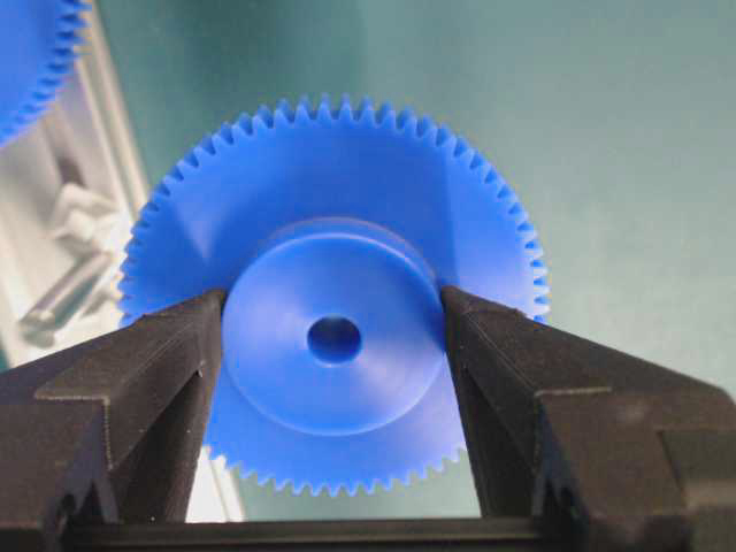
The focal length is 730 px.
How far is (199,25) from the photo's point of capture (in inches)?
10.12

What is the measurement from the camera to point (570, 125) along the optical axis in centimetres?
27.0

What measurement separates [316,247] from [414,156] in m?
0.029

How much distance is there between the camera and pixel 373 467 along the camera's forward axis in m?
0.175

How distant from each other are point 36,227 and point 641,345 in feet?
0.789

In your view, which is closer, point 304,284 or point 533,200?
point 304,284

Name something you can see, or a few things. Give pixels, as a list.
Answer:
- small gear (335, 230)

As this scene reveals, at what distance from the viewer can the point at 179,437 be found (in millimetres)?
133

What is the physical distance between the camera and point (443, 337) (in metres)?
0.155

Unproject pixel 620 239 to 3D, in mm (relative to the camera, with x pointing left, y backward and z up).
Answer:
(-104, -286, 12)

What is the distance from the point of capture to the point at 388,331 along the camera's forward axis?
0.509 ft

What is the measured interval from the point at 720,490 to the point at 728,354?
0.259 metres

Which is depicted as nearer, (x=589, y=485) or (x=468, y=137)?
(x=589, y=485)

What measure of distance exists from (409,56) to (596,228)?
98mm

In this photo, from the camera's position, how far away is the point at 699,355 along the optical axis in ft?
1.002

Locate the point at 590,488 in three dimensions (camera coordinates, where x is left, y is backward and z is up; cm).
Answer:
(-2.5, -7.7, -2.3)

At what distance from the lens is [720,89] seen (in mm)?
264

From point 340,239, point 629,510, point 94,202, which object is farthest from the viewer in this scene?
point 94,202
